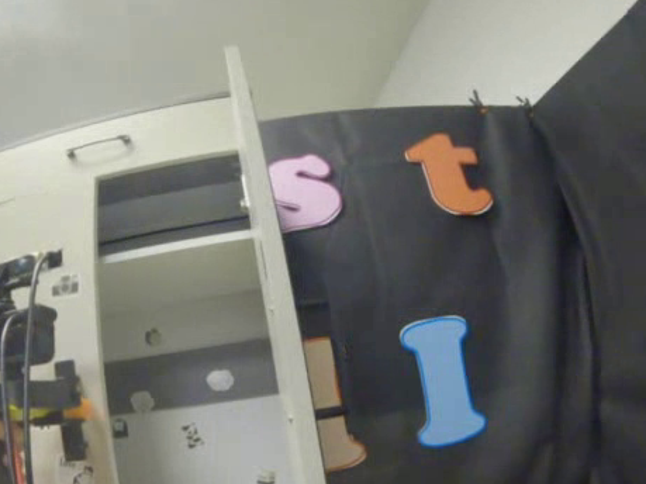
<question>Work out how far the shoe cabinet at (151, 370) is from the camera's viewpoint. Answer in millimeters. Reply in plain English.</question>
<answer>The estimated depth of the shoe cabinet at (151, 370) from the camera is 811 millimeters.</answer>
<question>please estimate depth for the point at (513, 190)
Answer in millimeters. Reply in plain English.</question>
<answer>The camera is separated from the point at (513, 190) by 1077 millimeters.</answer>
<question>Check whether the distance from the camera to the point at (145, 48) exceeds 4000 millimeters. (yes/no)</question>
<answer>no</answer>
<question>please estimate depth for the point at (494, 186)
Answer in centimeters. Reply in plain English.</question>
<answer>In this image, the depth of the point at (494, 186) is roughly 109.3 centimeters.</answer>
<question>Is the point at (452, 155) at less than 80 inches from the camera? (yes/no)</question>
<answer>yes</answer>
